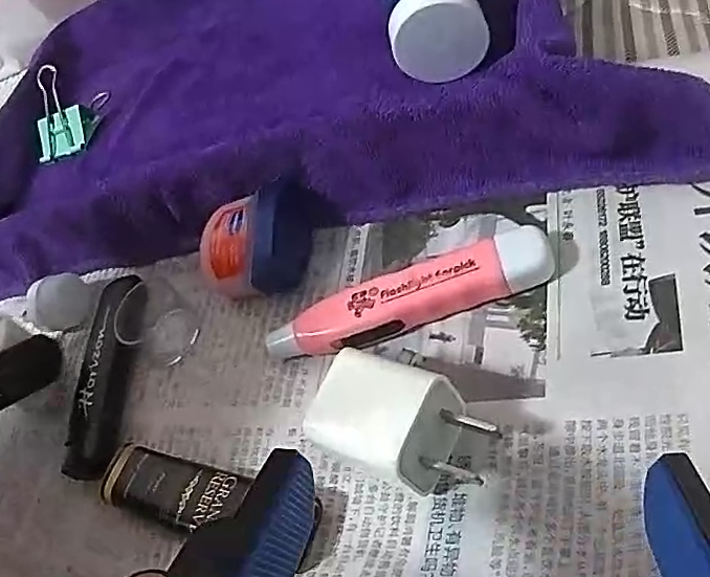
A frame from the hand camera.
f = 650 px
### depth of the point at (x=96, y=306)
around 0.264 m

### Looking at this photo, what's the depth of the point at (x=301, y=52)?
around 0.291 m

### I need to know if the point at (x=173, y=326) is closer than 0.16 m to the camera.
no

### From the camera, how far is the point at (x=511, y=307)?
around 0.177 m

### How far back from the lens is the point at (x=436, y=458)?
around 0.153 m

### So how far away from us is the point at (x=678, y=426) in this picture?
around 0.136 m

### Is the point at (x=245, y=428) out past 0.3 m from the camera?
no

